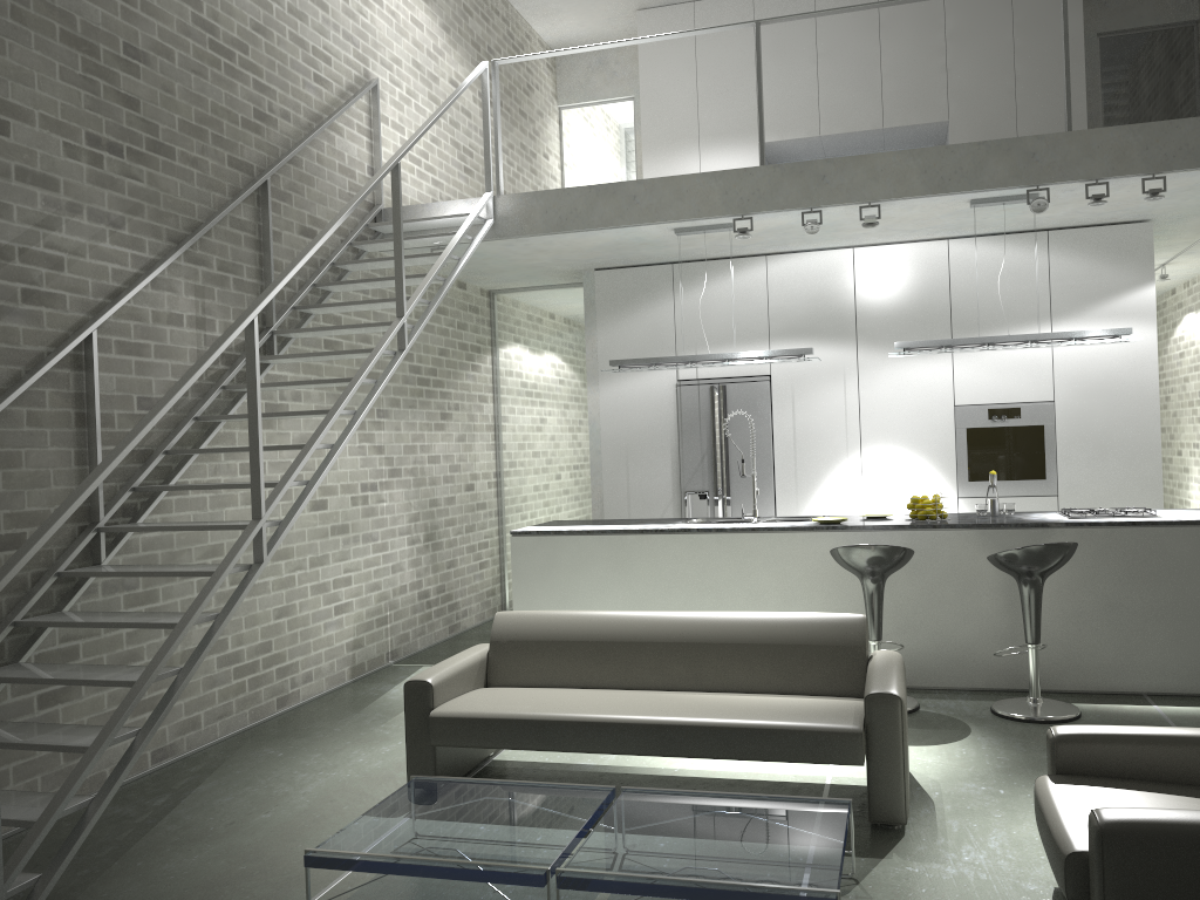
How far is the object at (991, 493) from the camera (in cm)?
658.1
